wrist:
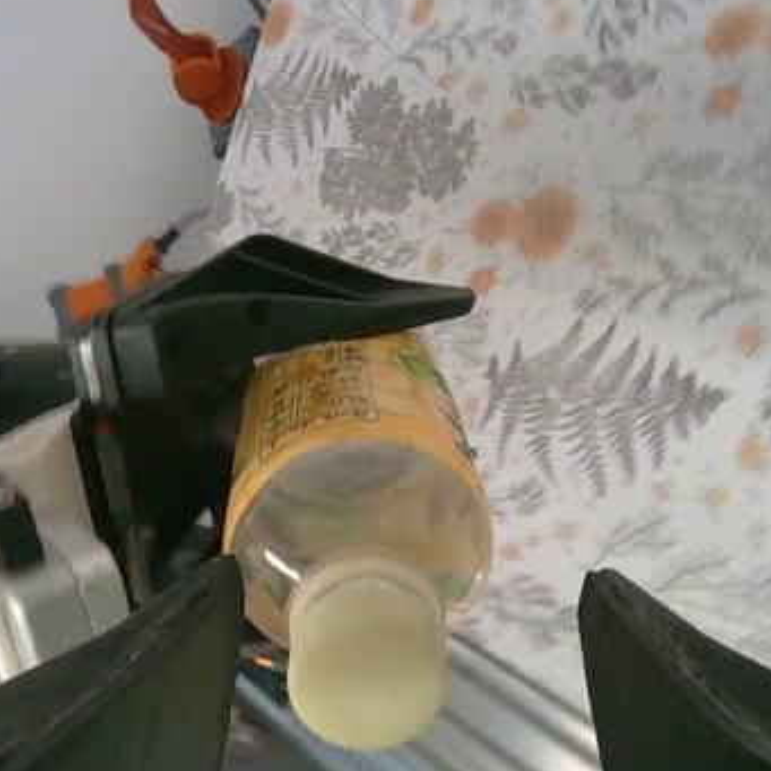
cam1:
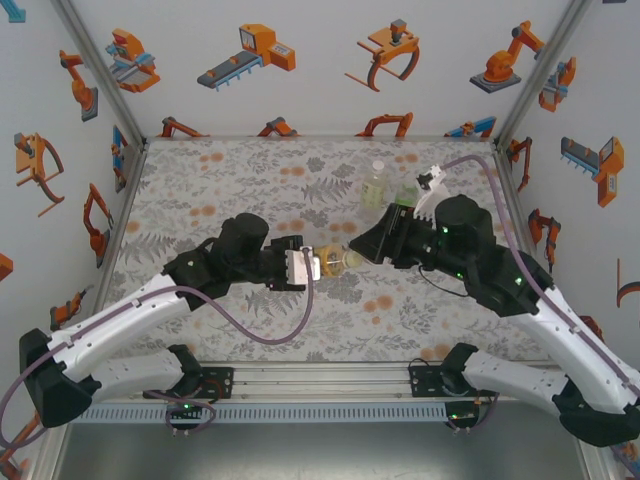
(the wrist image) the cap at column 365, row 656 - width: 2.9 cm
